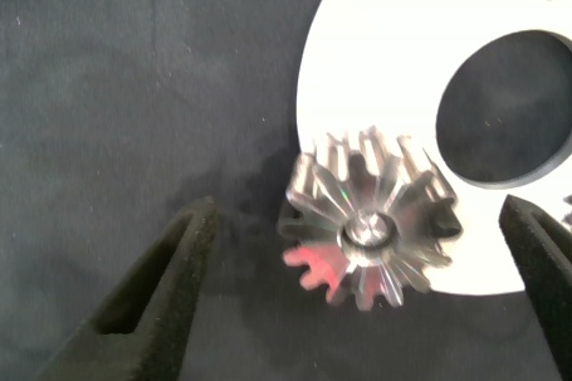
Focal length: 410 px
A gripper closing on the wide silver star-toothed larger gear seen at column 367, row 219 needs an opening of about 4 cm.
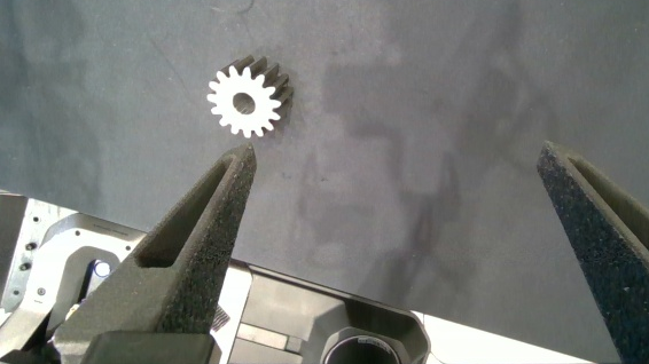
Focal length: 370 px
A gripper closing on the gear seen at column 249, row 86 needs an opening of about 5 cm.
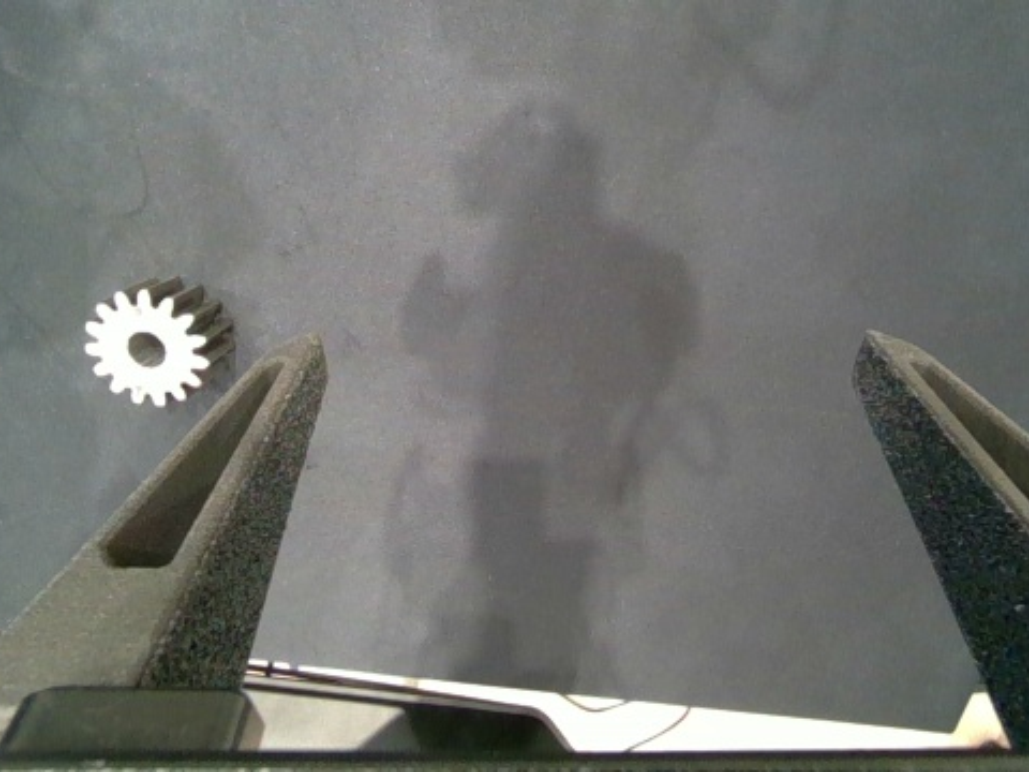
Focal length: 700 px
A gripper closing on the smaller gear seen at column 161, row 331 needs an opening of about 5 cm.
